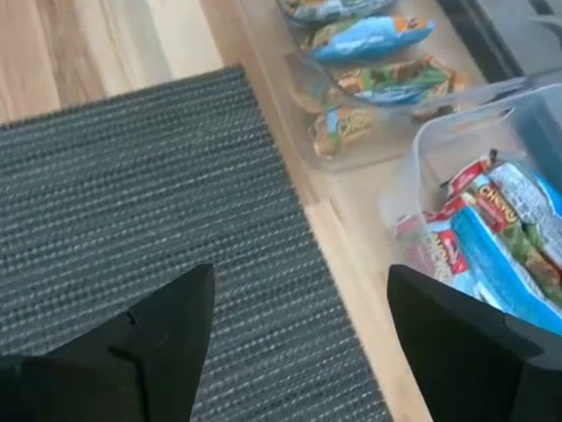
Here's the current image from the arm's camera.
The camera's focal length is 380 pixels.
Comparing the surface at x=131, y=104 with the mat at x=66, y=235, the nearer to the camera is the mat at x=66, y=235.
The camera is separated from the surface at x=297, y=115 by 315 millimetres.
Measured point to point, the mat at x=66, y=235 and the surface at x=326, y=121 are 199 millimetres apart.
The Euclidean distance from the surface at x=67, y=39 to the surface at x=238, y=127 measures 161 millimetres.
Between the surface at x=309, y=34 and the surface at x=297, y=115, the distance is 72 millimetres.
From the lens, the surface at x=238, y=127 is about 303 millimetres away.
